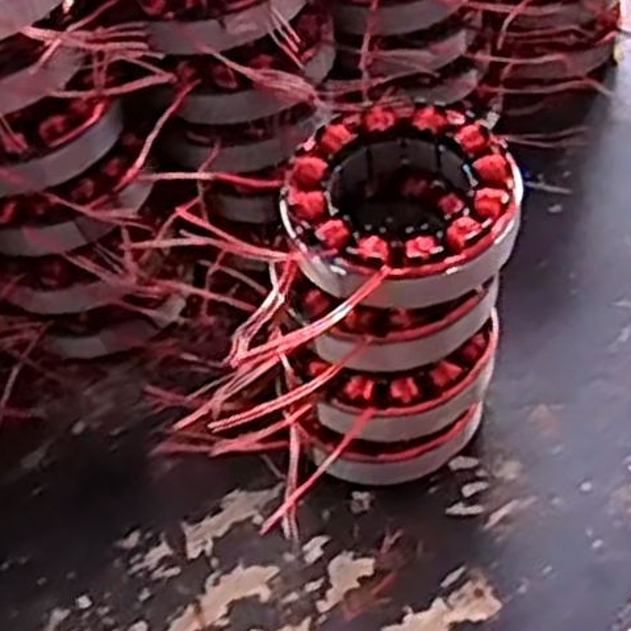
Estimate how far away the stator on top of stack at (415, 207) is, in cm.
38.3
